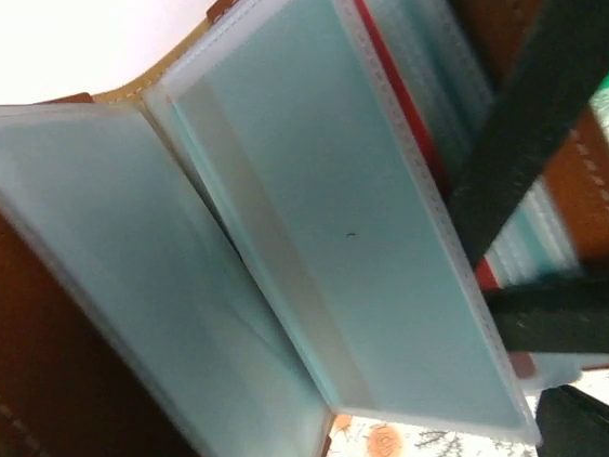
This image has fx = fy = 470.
Input: Along the viewing direction, how far away is the surface at (x=261, y=28)? Give it in centimetres.
Output: Somewhere near 8.8cm.
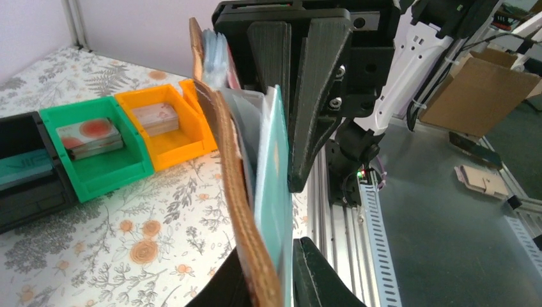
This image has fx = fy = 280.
Input: Along the viewing direction, how far away is the surface at (x=476, y=196)? Give it in centimetres.
Output: Somewhere near 70.2cm.
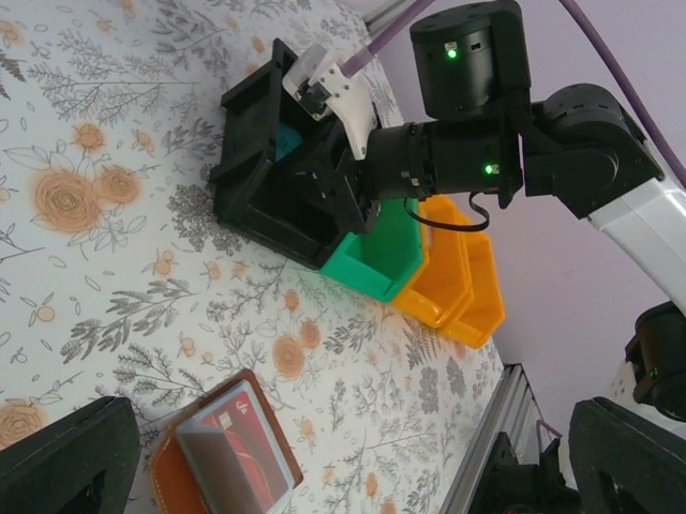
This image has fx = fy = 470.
Input: Along the viewing direction, how far away is the surface at (x=170, y=240)? Give it in centimetres.
Output: Somewhere near 36.3cm.
